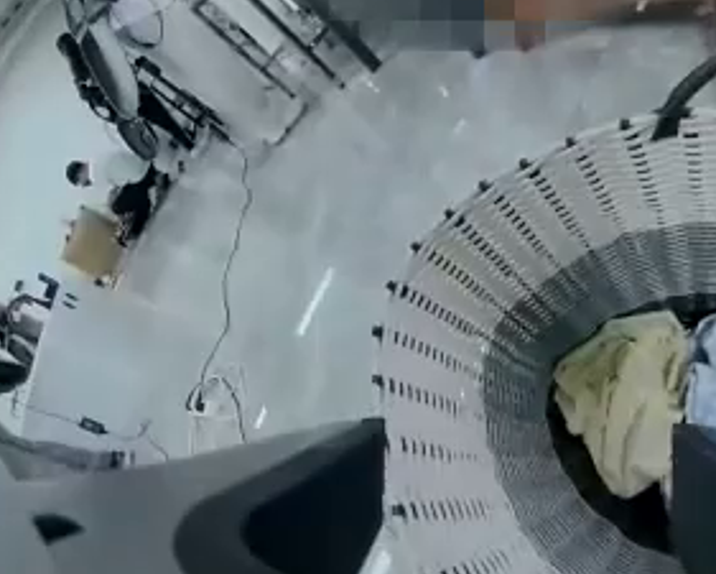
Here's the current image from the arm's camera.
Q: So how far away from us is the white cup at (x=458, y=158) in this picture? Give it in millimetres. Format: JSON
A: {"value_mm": null}
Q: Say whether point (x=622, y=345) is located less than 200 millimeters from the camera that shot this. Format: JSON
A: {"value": false}
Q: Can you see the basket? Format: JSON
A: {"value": true}
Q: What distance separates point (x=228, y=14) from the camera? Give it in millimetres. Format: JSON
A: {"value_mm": 2331}
